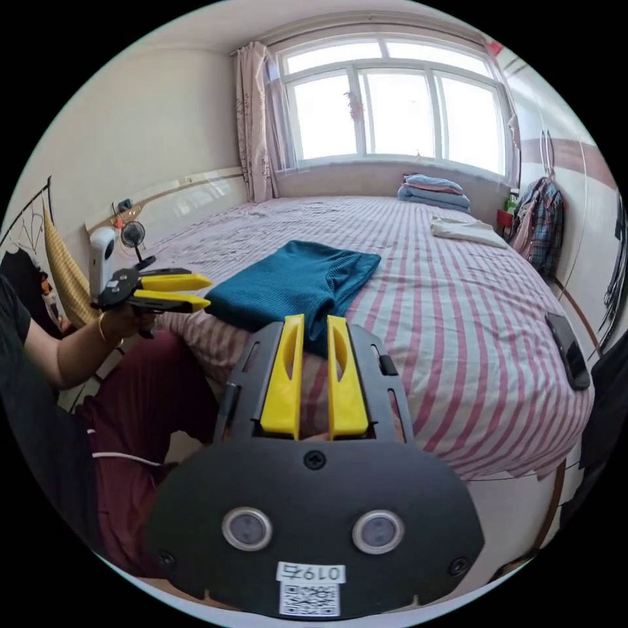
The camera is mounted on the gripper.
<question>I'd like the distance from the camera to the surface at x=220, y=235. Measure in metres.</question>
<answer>About 1.029 metres</answer>
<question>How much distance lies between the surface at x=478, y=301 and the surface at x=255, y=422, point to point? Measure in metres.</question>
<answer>About 0.420 metres</answer>
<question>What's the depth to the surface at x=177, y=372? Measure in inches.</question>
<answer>About 15.0 inches</answer>
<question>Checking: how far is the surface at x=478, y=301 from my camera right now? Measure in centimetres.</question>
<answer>About 28.4 centimetres</answer>
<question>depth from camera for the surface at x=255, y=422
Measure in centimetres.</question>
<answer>About 6.0 centimetres</answer>
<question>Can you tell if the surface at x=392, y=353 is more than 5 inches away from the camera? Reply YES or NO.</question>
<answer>YES</answer>
